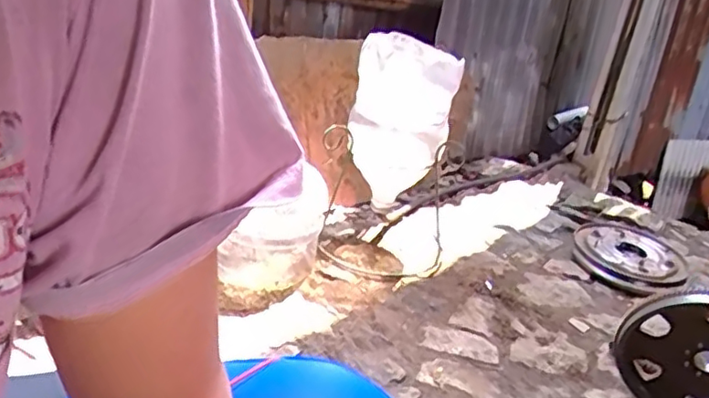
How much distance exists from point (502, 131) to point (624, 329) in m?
1.146

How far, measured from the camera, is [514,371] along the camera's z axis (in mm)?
1334

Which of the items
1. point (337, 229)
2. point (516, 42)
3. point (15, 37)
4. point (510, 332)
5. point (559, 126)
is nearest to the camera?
point (15, 37)

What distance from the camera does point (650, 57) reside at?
1.949 meters

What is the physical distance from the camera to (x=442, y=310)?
1.465m

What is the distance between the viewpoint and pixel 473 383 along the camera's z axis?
1.265m

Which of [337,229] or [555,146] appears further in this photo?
[555,146]

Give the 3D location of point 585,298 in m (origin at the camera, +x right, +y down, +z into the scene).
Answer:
(0.570, 0.245, 1.565)

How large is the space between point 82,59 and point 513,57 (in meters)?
2.006

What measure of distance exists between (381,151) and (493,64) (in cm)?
74.3

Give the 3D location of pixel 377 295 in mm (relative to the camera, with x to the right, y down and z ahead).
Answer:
(54, 224, 1473)

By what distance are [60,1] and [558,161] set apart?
245.6 centimetres

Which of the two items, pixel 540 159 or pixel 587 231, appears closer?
pixel 587 231

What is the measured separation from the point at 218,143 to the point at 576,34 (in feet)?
6.479

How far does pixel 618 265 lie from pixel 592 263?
71 millimetres

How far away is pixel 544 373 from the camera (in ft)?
4.367

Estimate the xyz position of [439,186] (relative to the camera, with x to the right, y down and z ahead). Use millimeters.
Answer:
(290, -42, 2149)

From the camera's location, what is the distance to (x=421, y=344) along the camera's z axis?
1.337 metres

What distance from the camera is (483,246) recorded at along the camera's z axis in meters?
1.767

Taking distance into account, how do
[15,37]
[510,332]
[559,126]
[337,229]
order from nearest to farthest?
1. [15,37]
2. [510,332]
3. [337,229]
4. [559,126]

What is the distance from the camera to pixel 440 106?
4.634 feet

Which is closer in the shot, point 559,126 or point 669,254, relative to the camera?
point 669,254

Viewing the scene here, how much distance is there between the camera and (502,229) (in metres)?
1.822
